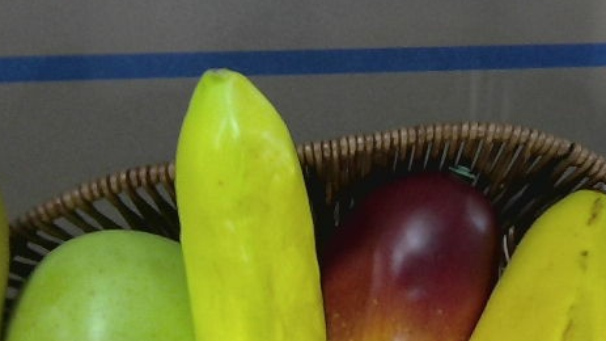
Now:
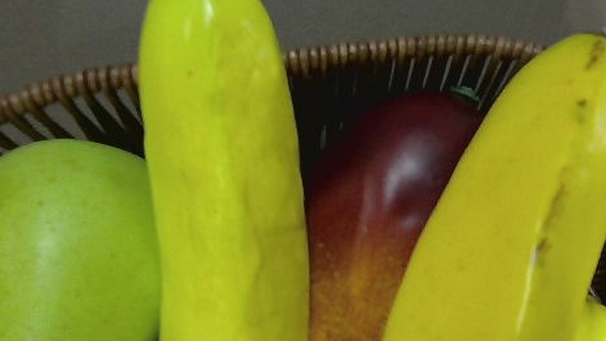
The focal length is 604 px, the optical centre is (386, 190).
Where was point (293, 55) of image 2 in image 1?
[308, 149]
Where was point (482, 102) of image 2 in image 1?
[477, 179]
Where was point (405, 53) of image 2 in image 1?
[406, 141]
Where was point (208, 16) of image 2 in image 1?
[235, 135]
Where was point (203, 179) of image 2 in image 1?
[232, 268]
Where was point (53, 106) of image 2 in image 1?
[99, 201]
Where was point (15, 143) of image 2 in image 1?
[67, 233]
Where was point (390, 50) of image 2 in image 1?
[393, 140]
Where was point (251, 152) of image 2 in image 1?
[273, 244]
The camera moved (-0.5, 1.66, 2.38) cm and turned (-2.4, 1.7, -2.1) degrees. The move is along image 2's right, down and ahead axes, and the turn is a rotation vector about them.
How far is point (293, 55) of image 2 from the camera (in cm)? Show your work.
In image 1: (308, 149)
Lens distortion: small
Without the rotation = (308, 149) rotated by (2.4, -1.7, 2.1) degrees = (291, 120)
Disparity in y = 120 - 55 = 65 px
Pixels from centre = 120 - 190 = -70 px
Depth = (focal length * move down - pixels from centre * move ahead) / disparity = (604 * 1.66 - (-70) * 2.38) / 65 = (1002.64 - (-166.6)) / 65 = 1169.24 / 65 = 18.0 cm
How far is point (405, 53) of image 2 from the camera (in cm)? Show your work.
In image 1: (406, 141)
Lens distortion: small
Without the rotation = (406, 141) rotated by (2.4, -1.7, 2.1) degrees = (390, 116)
Disparity in y = 116 - 53 = 63 px
Pixels from centre = 116 - 190 = -74 px
Depth = (focal length * move down - pixels from centre * move ahead) / disparity = (604 * 1.66 - (-74) * 2.38) / 63 = (1002.64 - (-176.12)) / 63 = 1178.76 / 63 = 18.7 cm
